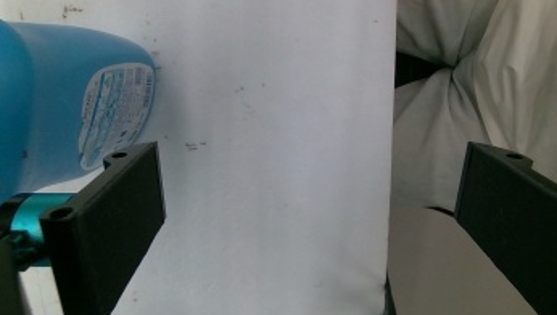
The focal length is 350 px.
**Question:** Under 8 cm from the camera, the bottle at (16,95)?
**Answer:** nope

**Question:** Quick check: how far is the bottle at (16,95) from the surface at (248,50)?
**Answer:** ~17.5 cm

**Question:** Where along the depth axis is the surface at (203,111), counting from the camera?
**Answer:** It's about 26.9 cm away.

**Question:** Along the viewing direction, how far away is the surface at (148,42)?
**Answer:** Roughly 25.5 cm from the viewpoint.

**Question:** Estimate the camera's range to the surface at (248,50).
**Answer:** Maybe 26.1 cm.

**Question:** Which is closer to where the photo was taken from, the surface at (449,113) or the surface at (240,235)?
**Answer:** The surface at (240,235) is the nearer one.

